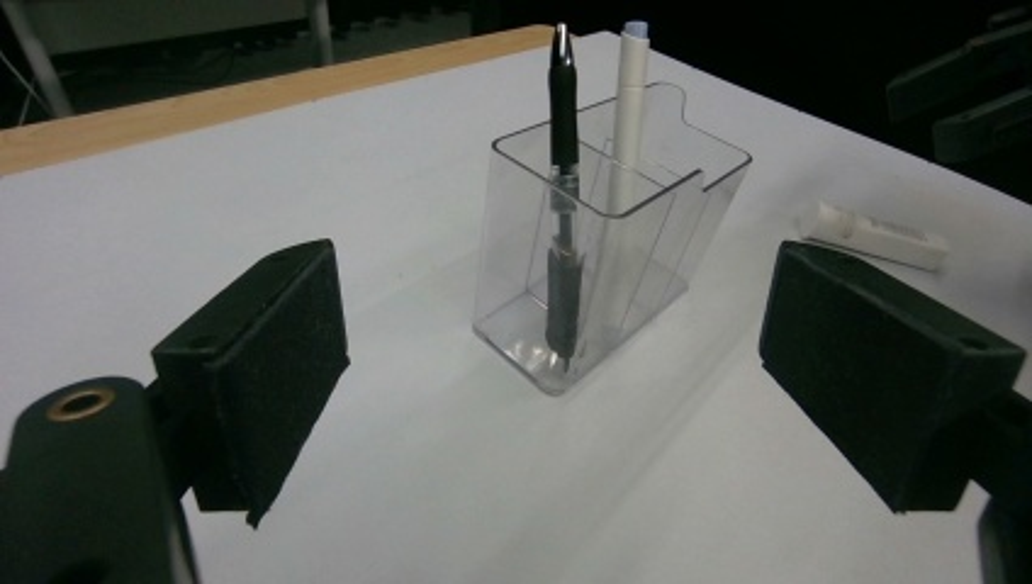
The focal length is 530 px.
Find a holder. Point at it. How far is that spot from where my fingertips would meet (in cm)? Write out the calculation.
Where the fingertips would meet: at (563, 301), depth ≈ 11.2 cm
Holder: at (646, 210), depth ≈ 18.9 cm
Forward = object depth - fingertip depth = 18.9 - 11.2 = 7.7 cm
Right of the fingertips ≈ 3.7 cm
Down from the fingertips ≈ -3.1 cm
Distance = √(forward² + right² + down²) = √(7.7² + 3.7² + (-3.1)²) = 9.1 cm
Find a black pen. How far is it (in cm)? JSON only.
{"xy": [563, 259], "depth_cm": 19.9}
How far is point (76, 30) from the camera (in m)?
1.375
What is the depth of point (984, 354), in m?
0.065
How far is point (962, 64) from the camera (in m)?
0.290
